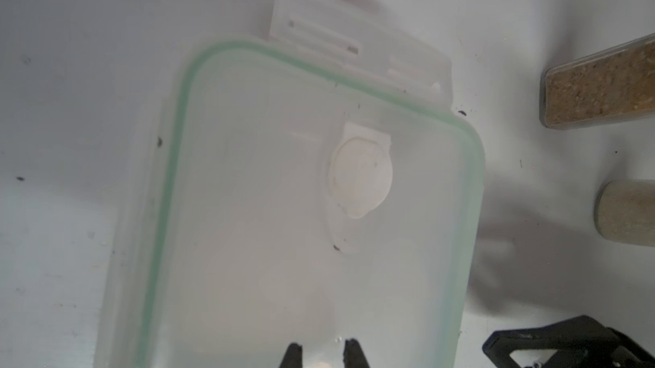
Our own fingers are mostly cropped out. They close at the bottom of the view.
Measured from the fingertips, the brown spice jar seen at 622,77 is 11.0 inches away.
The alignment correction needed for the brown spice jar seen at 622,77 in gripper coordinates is 8.8 inches to the right and 2.9 inches up.
